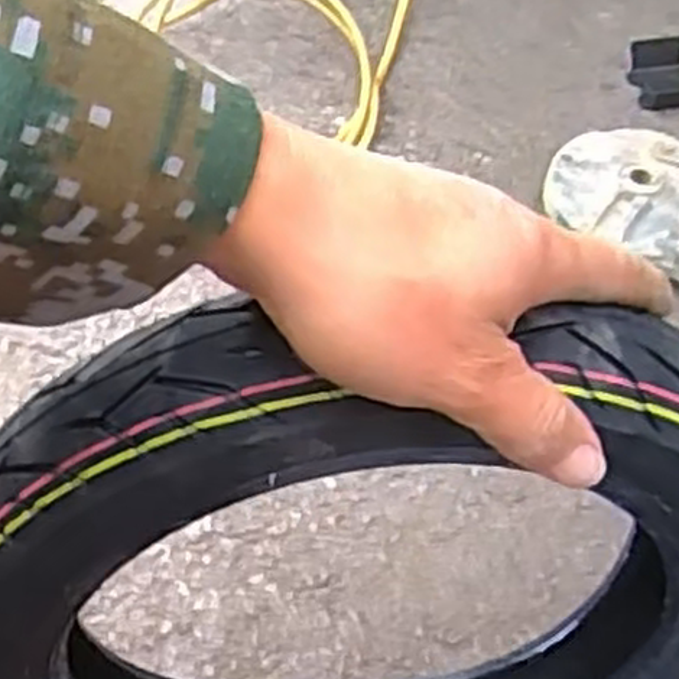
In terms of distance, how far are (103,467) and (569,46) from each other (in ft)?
2.456

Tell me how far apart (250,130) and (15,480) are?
0.157 m

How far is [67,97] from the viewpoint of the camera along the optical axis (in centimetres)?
23.6

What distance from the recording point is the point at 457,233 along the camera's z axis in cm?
29.7

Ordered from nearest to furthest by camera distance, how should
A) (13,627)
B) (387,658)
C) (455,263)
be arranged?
(455,263)
(13,627)
(387,658)

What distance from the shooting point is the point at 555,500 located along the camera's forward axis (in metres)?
0.702

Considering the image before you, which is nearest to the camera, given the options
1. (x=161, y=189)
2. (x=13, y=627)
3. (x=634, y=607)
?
(x=161, y=189)

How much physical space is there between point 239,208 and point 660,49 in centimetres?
76.1

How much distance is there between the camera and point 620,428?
1.144ft

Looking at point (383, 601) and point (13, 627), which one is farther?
point (383, 601)

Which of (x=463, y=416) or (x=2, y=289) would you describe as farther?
(x=463, y=416)

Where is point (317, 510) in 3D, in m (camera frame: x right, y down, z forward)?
(-0.015, 0.110, 0.692)

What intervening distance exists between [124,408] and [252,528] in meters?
0.361

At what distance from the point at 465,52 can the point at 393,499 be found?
1.473ft

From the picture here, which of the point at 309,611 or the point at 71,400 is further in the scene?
the point at 309,611

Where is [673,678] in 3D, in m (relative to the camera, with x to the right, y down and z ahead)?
(0.147, 0.149, 0.482)

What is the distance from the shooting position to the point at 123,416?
0.335m

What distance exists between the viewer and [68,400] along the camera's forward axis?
349mm

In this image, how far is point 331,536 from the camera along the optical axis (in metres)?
0.681

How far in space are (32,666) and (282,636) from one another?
253 millimetres

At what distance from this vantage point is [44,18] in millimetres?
235

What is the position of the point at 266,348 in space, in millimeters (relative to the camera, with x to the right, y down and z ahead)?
(-22, 3, 330)

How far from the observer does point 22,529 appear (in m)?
0.350
